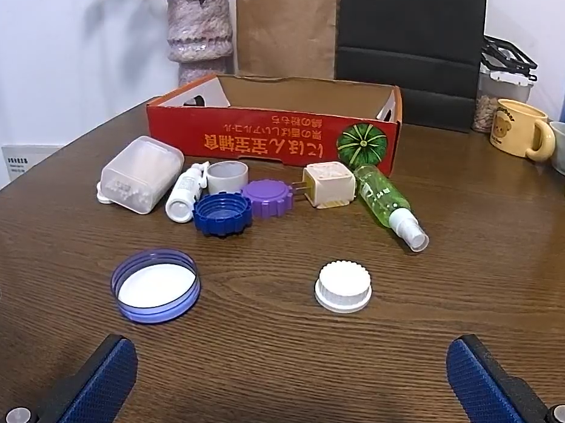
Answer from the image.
Say which is more distant from the camera: the yellow mug or the cream plug.
A. the yellow mug
B. the cream plug
Answer: A
Please tell me whether the wide blue-rimmed lid or the dark blue cap at 223,214 is farther from the camera.
A. the dark blue cap
B. the wide blue-rimmed lid
Answer: A
Figure out whether the green spray bottle at 387,202 or the white cap at 342,287 is nearer the camera.
A. the white cap
B. the green spray bottle
Answer: A
In this image, is the purple cap at 267,198 narrower than 20 mm?
A. No
B. Yes
Answer: A
Roughly how far is the white bottle at 185,193 from the cream plug at 329,184 in the actual scene?
A. 76 mm
B. 137 mm
C. 42 mm
D. 23 mm
Answer: B
I'd like to know the width of the white cap at 342,287.
A. 57 mm
B. 40 mm
Answer: B
